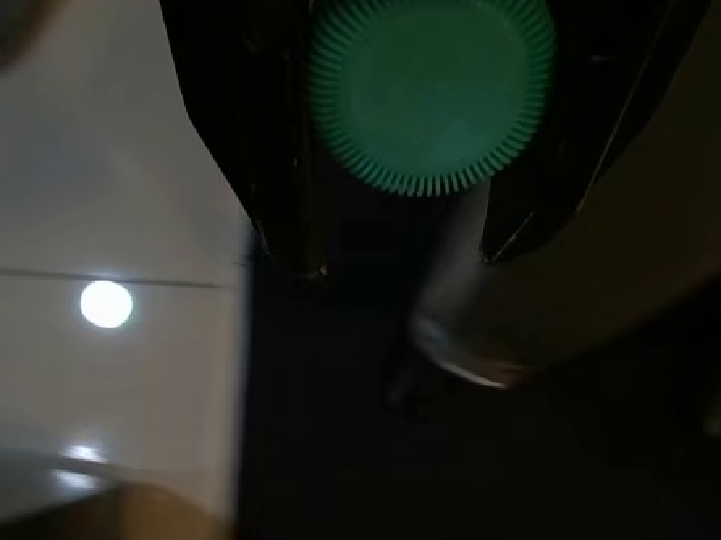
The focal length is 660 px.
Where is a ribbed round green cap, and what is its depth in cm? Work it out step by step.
Location: (430, 73)
Endpoints: (307, 74), (552, 74)
Apparent size = 552 - 307 = 245 px
Actual size ~ 2.8 cm
Distance = focal length * actual size / apparent size = 660 * 2.8 / 245 = 7.5 cm
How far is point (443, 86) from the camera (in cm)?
7.7
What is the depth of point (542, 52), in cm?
7.4
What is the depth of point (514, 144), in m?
0.08
